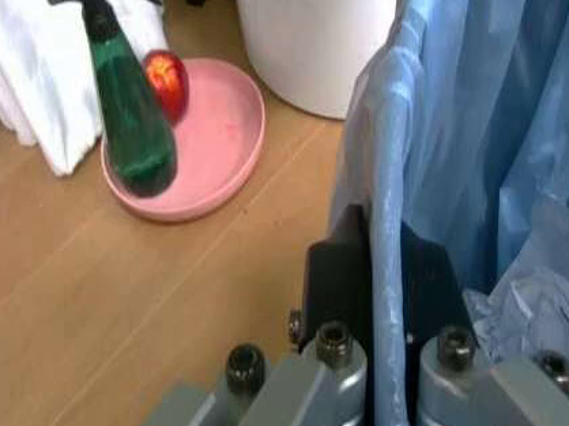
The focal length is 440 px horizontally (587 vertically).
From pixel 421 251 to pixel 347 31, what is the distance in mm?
444

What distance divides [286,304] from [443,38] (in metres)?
0.37

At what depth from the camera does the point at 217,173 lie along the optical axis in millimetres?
571

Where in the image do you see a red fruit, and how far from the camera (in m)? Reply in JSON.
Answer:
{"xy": [166, 83], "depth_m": 0.567}

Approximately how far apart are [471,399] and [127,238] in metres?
0.52

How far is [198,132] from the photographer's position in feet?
2.00

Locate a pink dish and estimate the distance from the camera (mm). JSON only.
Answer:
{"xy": [218, 147], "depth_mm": 592}

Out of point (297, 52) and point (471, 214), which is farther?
point (297, 52)

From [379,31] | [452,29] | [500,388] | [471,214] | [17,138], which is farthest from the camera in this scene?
[17,138]

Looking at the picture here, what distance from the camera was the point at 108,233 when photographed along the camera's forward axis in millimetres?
555

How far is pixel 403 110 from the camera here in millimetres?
107

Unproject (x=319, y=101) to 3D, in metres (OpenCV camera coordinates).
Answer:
(0.048, -0.112, 0.594)

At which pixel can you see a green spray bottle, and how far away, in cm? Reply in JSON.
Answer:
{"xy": [129, 106], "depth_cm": 50.8}

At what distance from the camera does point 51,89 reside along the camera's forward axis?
21.49 inches

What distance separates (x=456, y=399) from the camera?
0.08 metres

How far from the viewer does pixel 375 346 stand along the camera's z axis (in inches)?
3.64

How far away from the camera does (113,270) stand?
20.91 inches

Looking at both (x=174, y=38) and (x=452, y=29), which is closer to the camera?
(x=452, y=29)

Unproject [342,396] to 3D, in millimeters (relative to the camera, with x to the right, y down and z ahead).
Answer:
(12, 28, 87)

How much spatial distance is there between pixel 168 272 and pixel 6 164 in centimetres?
27.4
